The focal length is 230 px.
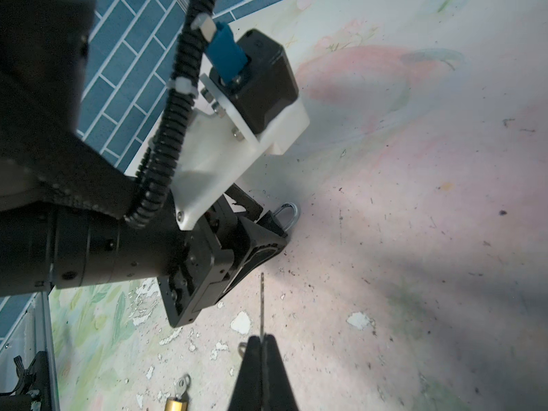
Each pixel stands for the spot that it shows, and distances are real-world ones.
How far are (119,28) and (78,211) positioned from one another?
0.618 meters

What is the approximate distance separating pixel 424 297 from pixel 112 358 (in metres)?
0.348

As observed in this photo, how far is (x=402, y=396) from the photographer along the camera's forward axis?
0.436ft

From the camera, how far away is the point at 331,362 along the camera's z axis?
0.515 ft

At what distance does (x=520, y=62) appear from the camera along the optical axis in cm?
18.2

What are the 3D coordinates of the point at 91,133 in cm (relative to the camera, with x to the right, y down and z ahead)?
(-42.2, -15.6, 51.2)

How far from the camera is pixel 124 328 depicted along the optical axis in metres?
0.286

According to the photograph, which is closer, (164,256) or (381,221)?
(164,256)

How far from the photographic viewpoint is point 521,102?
0.170 m

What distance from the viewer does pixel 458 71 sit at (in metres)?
0.204

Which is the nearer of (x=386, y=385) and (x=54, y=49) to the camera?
(x=54, y=49)

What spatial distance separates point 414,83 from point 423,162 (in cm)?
8.1

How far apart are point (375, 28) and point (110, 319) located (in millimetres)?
489

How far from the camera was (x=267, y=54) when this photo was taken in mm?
101

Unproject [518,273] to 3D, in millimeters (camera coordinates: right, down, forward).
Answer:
(132, 35, 133)

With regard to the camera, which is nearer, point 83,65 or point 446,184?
point 83,65

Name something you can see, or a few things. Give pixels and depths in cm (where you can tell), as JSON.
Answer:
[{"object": "shackle", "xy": [291, 213], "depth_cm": 22.6}, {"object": "key", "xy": [261, 302]}]

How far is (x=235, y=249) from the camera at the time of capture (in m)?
0.139
